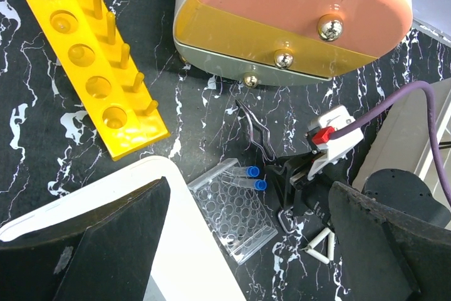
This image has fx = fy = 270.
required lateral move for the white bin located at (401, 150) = Right.
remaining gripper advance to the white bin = 21.6 cm.
